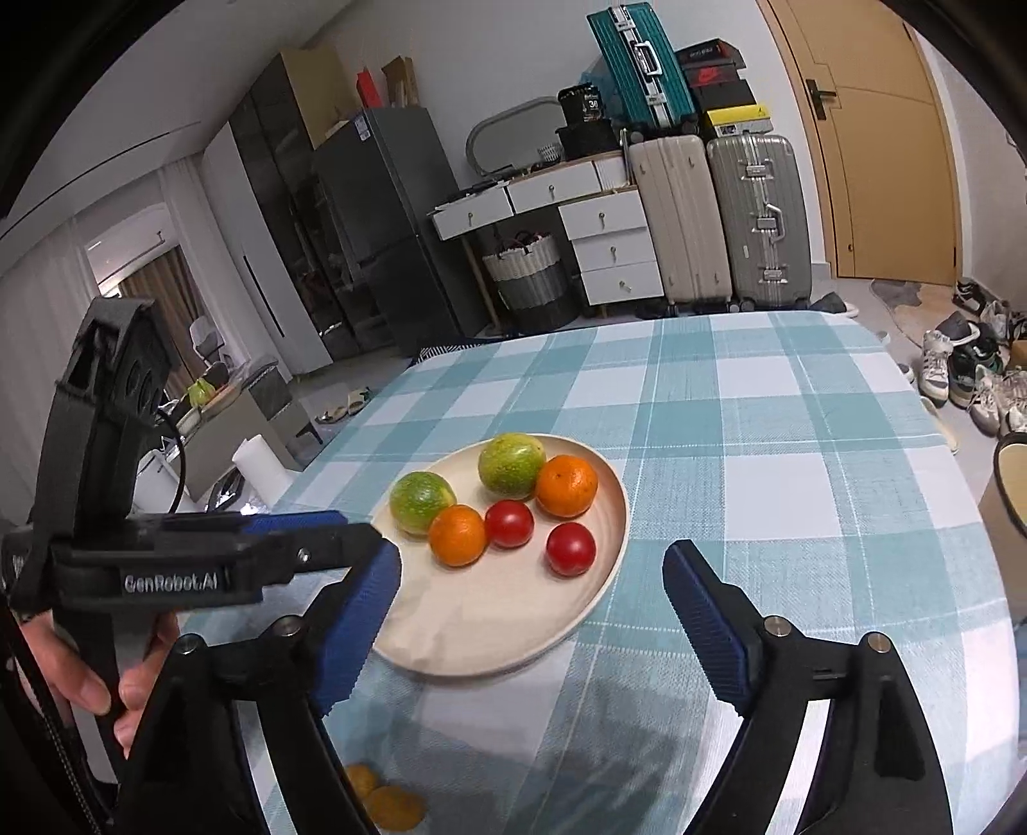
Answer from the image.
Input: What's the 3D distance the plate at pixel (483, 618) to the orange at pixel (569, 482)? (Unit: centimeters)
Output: The distance is about 10.0 cm.
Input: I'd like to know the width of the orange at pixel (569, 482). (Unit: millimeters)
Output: Close to 39 mm.
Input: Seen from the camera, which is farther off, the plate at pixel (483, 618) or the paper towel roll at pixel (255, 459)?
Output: The paper towel roll is the farther one.
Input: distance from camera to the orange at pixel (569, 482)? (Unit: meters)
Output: I'd estimate 0.248 m.
